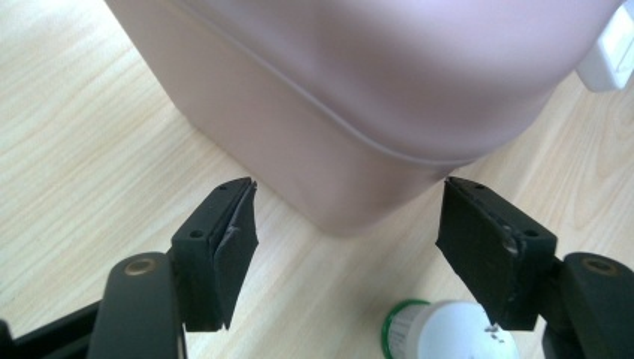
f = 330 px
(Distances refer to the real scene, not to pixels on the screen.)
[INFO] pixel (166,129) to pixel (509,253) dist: 7.6 in
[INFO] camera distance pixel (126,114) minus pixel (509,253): 5.2 in
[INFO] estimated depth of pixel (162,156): 7.7 in
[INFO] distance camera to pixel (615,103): 9.3 in
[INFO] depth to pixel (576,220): 8.0 in
